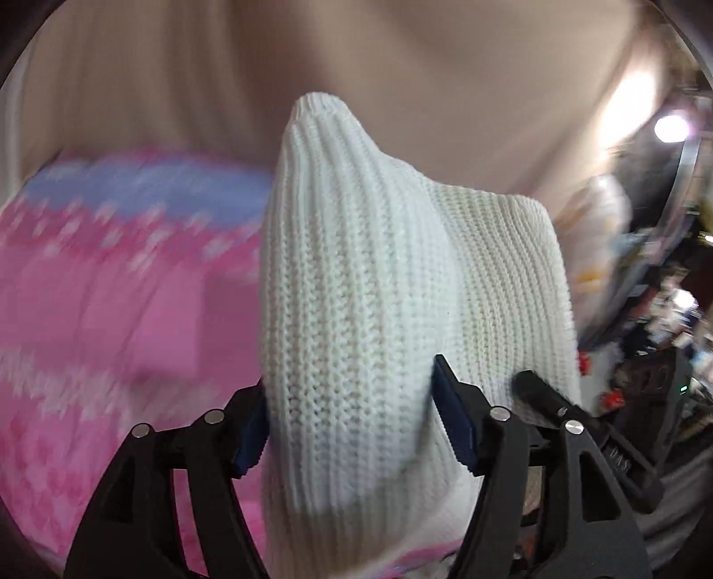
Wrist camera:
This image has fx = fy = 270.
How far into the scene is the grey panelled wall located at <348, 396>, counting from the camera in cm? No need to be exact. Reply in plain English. I don't see the grey panelled wall anywhere in the frame.
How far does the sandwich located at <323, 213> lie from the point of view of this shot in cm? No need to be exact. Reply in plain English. The camera can't see the sandwich from here.
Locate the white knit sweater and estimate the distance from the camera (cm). <357, 312>, 9 centimetres
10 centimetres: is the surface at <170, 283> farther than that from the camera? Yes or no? Yes
